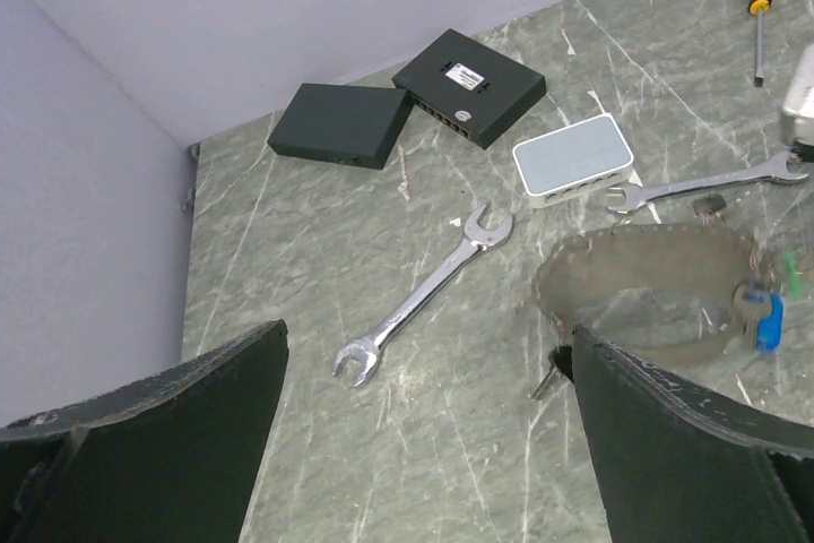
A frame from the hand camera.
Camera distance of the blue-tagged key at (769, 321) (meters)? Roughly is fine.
About 0.34 m.
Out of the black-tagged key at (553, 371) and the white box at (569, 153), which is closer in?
The black-tagged key.
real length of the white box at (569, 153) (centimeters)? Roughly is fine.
About 10 cm.
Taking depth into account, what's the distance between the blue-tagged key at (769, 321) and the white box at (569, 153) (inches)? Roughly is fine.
About 9 in.
